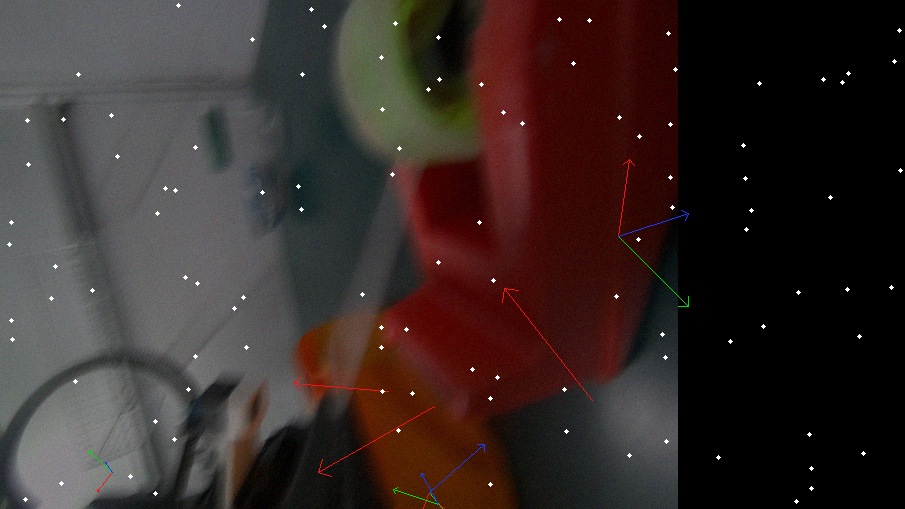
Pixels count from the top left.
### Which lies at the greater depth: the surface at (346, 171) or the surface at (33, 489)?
The surface at (33, 489).

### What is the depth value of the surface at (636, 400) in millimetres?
102 millimetres.

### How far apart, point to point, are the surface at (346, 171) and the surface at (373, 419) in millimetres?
203 millimetres.

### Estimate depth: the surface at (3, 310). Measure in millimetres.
546 millimetres.

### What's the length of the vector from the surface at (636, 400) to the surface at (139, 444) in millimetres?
846 millimetres.

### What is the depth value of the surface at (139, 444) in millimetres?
639 millimetres.

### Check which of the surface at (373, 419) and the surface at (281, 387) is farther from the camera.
The surface at (281, 387).

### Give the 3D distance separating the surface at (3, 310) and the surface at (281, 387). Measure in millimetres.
607 millimetres.

